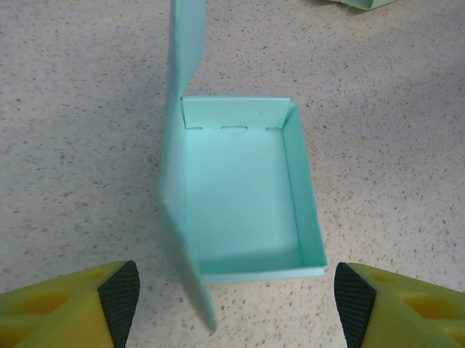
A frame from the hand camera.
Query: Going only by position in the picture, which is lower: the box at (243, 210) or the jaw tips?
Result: The jaw tips.
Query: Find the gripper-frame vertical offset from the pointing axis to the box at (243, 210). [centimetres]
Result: 7.0 cm down.
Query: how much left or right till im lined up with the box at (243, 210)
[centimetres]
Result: 0.6 cm to the right.
